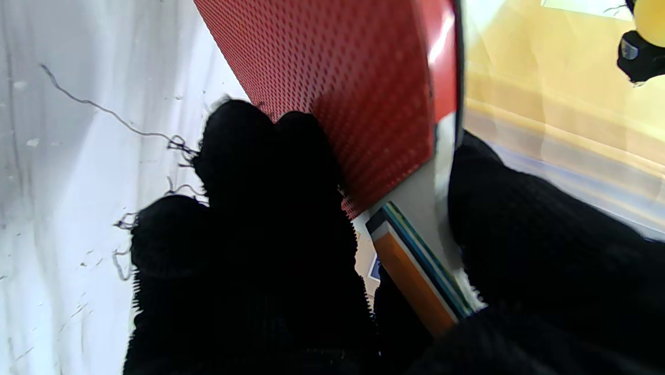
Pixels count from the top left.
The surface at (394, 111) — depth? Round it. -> In camera coordinates, the surface at (394, 111) has a depth of 8 cm.
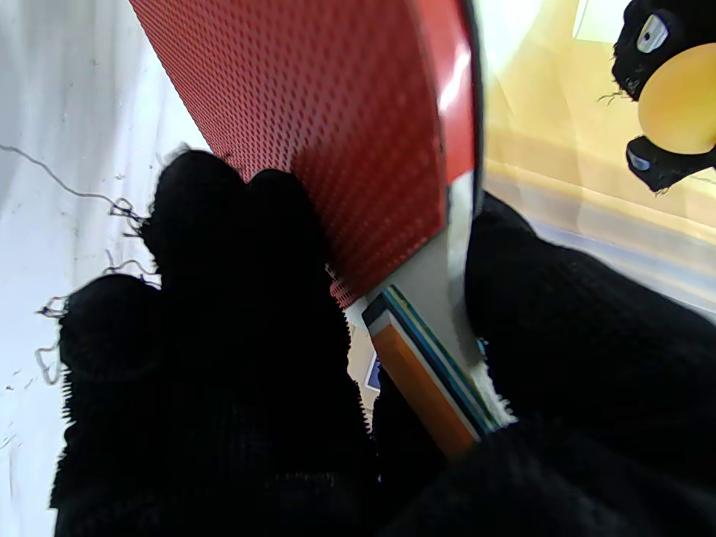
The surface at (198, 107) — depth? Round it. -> In camera coordinates, the surface at (198, 107) has a depth of 14 cm.
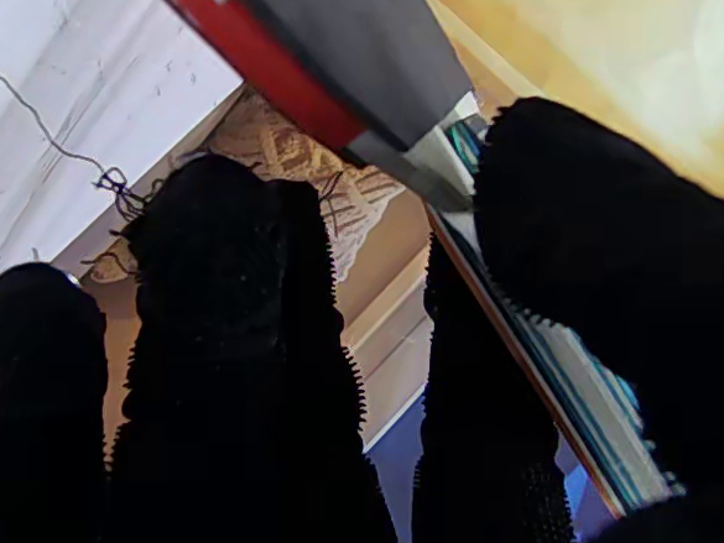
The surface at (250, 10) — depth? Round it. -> In camera coordinates, the surface at (250, 10) has a depth of 9 cm.
